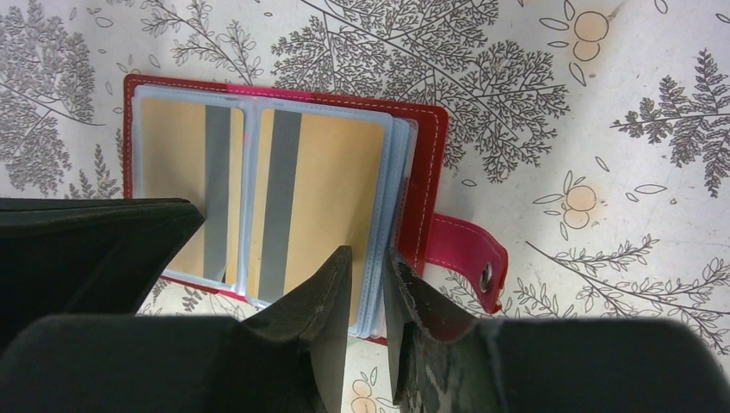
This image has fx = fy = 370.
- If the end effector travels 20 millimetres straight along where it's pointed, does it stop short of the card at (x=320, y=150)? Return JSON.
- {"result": true}
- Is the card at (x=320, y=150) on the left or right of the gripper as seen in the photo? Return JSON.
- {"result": "left"}
